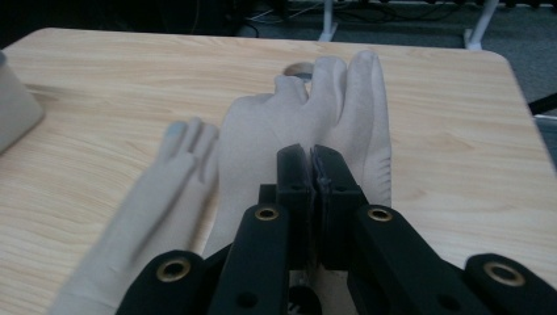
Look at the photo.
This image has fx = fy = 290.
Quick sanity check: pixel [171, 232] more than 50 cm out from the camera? No.
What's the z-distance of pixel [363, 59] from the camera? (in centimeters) About 17.6 cm.
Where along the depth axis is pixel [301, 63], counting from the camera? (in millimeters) About 393 mm.
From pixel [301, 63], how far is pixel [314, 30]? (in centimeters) About 151.0 cm.
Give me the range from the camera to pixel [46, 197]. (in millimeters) About 275 mm.
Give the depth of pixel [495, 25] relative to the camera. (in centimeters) About 158.0 cm.
